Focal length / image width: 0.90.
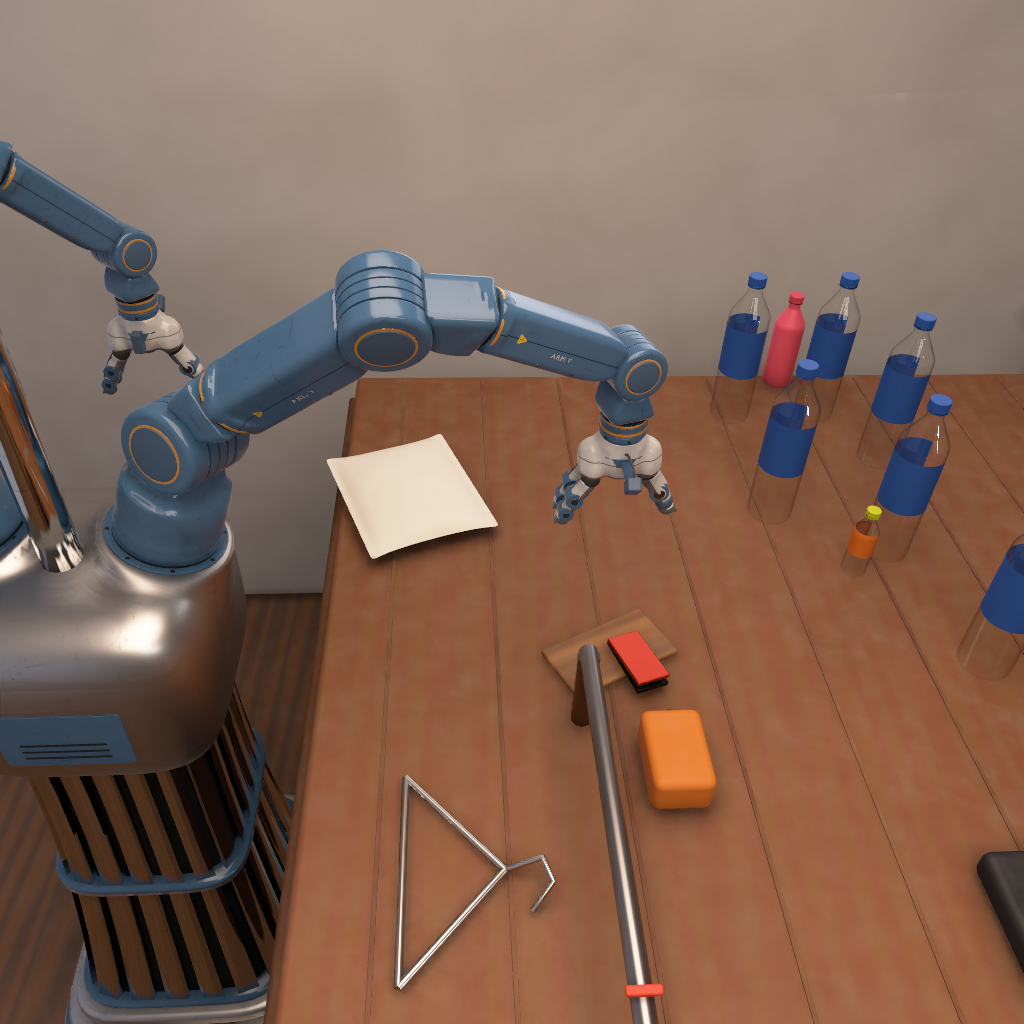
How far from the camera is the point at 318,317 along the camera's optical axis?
956mm

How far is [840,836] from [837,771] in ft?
0.317

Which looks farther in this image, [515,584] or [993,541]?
[993,541]

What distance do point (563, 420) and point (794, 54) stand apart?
2.785 feet

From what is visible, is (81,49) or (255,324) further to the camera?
(255,324)

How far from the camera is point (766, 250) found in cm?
207.9

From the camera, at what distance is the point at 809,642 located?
1394 millimetres

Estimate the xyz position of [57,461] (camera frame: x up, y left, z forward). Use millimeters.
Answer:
(128, 1156, 2348)

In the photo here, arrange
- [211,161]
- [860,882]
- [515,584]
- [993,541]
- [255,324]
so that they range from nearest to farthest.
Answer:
[860,882]
[515,584]
[993,541]
[211,161]
[255,324]

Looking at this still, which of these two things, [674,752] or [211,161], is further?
[211,161]

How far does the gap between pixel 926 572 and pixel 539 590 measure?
641 mm

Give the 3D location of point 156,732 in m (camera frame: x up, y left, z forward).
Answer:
(-0.281, 0.454, 1.178)

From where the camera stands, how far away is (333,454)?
7.815ft

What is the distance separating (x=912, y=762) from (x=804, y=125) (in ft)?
4.315

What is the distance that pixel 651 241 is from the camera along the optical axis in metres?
2.050

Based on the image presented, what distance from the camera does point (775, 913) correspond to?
1.073 metres

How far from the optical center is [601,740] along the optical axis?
42.50 inches

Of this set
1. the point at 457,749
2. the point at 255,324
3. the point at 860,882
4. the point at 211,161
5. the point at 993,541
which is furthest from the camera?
the point at 255,324

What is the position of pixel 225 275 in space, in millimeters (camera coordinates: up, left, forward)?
(524, 635, 2046)

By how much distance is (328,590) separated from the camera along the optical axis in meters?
1.517

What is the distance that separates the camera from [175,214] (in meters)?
1.950

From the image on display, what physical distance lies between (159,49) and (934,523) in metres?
1.669

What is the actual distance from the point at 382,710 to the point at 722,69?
1403 millimetres
